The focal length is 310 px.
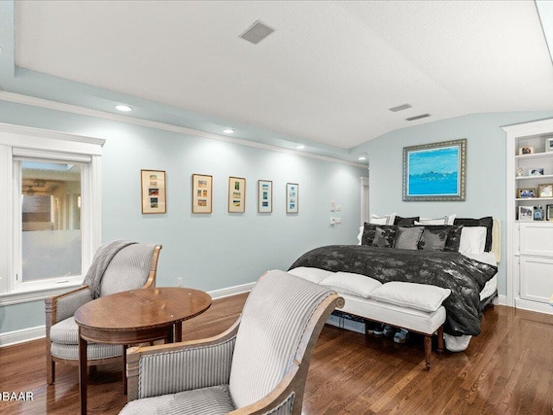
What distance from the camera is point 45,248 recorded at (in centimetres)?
312

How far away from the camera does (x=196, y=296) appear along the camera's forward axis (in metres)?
2.16

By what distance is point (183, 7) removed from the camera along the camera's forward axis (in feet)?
6.88

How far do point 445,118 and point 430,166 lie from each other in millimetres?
762

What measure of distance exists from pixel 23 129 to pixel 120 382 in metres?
2.47

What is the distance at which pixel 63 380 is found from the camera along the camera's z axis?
2.25 m

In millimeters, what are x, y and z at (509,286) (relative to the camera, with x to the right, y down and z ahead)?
(3111, 1053, 4215)

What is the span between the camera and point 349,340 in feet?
10.1

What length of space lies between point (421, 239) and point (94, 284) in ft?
12.4

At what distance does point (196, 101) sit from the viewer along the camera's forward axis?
3526 millimetres

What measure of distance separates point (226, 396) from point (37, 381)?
1.88 m

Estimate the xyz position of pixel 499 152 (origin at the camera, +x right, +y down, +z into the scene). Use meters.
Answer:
(3.10, -0.77, 4.40)

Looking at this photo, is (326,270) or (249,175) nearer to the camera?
(326,270)

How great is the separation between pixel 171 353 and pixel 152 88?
2727mm

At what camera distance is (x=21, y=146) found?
2.82 m

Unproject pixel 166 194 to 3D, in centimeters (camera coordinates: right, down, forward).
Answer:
(-142, -16, 390)

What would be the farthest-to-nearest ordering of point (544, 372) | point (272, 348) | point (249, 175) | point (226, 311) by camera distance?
1. point (249, 175)
2. point (226, 311)
3. point (544, 372)
4. point (272, 348)

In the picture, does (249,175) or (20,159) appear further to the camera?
(249,175)

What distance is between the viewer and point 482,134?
4.53 metres

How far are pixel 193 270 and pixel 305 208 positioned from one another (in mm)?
2536

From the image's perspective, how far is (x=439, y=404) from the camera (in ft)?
6.73

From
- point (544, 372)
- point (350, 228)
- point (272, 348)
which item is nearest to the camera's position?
point (272, 348)

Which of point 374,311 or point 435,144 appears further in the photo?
point 435,144
